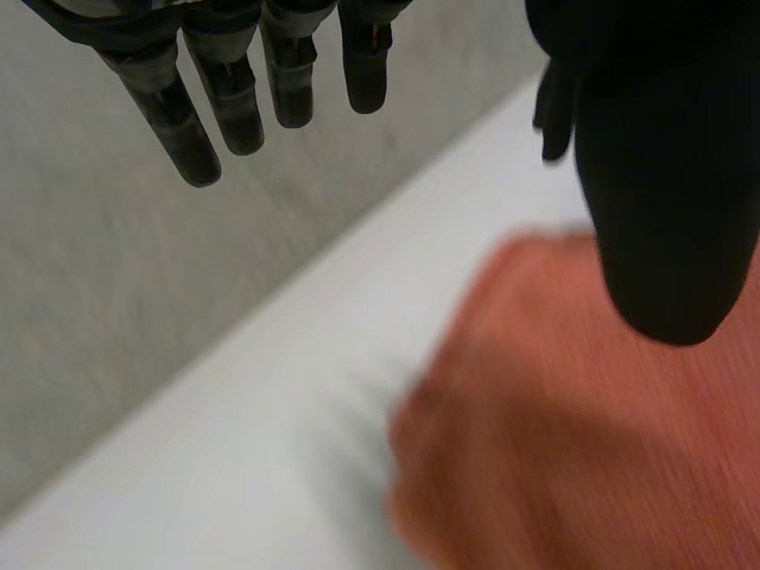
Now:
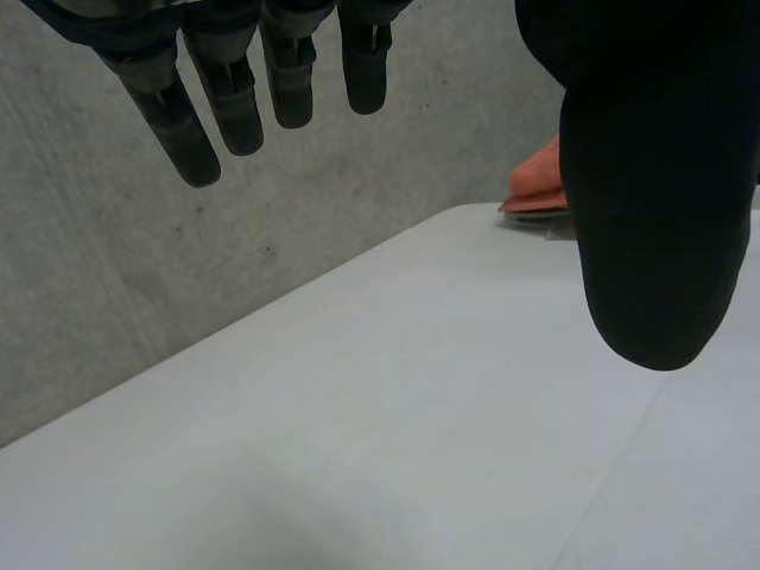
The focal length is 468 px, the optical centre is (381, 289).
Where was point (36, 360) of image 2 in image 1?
[218, 270]
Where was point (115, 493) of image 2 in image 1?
[309, 356]
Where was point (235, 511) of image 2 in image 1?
[414, 349]
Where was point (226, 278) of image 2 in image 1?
[354, 170]
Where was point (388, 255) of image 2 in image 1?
[512, 111]
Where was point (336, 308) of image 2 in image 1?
[468, 172]
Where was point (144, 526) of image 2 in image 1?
[339, 374]
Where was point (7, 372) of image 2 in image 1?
[200, 283]
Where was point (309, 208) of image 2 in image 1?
[419, 81]
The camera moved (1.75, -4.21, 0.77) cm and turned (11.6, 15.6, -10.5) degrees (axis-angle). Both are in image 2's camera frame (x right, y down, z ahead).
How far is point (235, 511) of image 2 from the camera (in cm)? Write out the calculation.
In image 1: (414, 349)
Lens distortion: small
Corrected for the turn = (414, 349) rotated by (-11.6, -15.6, 10.5) degrees = (262, 445)
Disparity in y = 445 - 511 = -66 px
Pixels from centre = 445 - 289 = 156 px
Depth = (focal length * move down - pixels from centre * move ahead) / disparity = (468 * (-4.21) - 156 * 0.77) / (-66) = (-1970.28 - 120.12) / (-66) = -2090.4 / (-66) = 31.7 cm
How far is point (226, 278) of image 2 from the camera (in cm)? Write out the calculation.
In image 1: (354, 170)
Lens distortion: small
Corrected for the turn = (354, 170) rotated by (-11.6, -15.6, 10.5) degrees = (239, 249)
Disparity in y = 249 - 278 = -29 px
Pixels from centre = 249 - 289 = -40 px
Depth = (focal length * move down - pixels from centre * move ahead) / disparity = (468 * (-4.21) - (-40) * 0.77) / (-29) = (-1970.28 - (-30.8)) / (-29) = -1939.48 / (-29) = 66.9 cm
